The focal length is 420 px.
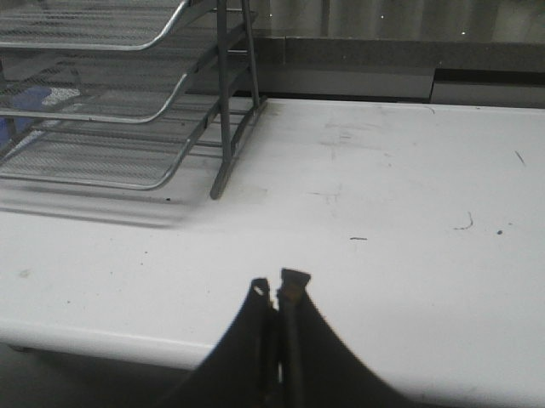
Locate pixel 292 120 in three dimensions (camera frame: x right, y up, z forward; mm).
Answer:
(33, 108, 612)

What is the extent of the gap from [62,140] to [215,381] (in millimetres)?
553

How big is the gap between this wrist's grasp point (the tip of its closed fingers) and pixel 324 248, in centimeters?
26.2

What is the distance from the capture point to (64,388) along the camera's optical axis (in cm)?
30.3

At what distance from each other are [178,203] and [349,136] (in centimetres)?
25.5

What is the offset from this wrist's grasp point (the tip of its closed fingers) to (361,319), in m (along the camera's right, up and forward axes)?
(0.064, -0.060, 0.192)

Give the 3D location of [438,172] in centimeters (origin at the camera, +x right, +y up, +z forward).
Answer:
(19.2, 2.4, 48.1)

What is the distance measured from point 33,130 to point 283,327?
1.869 feet

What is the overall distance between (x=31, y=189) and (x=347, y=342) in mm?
372

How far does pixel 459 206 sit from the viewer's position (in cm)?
42.4

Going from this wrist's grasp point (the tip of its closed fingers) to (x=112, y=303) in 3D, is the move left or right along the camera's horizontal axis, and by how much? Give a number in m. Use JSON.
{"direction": "left", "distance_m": 0.123}

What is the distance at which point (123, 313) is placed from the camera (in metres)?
0.316

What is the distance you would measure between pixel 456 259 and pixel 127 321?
0.890 feet

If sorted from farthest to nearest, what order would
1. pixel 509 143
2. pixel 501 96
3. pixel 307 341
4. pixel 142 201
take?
pixel 501 96 > pixel 509 143 > pixel 142 201 > pixel 307 341

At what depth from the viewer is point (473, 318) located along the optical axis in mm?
308

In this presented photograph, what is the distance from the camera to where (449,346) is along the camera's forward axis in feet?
0.946

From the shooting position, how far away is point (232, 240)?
0.385 meters

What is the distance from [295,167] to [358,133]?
0.128m

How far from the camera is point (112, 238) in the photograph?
39.0 cm

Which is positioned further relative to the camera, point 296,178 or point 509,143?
point 509,143

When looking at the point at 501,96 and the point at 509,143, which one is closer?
the point at 509,143

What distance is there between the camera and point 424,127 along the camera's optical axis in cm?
57.9

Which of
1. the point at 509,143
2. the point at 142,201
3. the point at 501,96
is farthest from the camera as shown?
the point at 501,96

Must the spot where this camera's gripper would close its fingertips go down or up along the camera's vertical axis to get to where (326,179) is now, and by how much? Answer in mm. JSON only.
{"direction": "up", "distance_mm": 48}

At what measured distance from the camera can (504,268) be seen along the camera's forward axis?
0.350 meters

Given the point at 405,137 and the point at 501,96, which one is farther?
the point at 501,96

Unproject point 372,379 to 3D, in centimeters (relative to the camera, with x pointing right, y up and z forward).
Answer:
(1.6, -3.0, 6.8)
